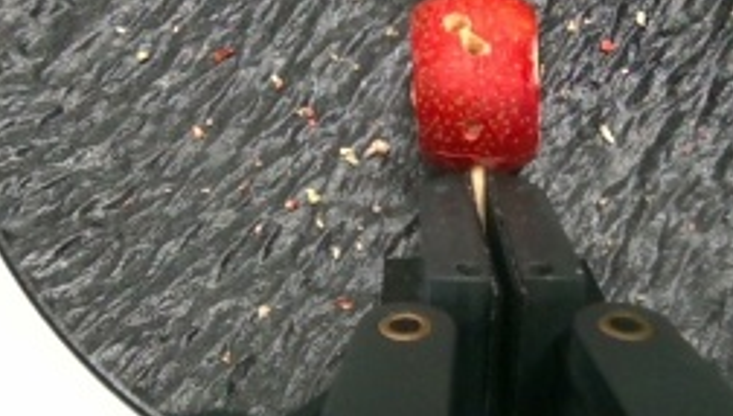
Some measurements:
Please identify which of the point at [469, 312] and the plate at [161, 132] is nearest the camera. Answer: Pretty sure it's the point at [469, 312].
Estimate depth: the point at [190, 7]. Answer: The camera is 12.5 cm from the point at [190, 7].
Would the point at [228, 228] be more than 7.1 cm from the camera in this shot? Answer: Yes
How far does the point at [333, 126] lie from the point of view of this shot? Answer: Approximately 12.1 cm.
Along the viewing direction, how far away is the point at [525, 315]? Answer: Approximately 7.5 cm.
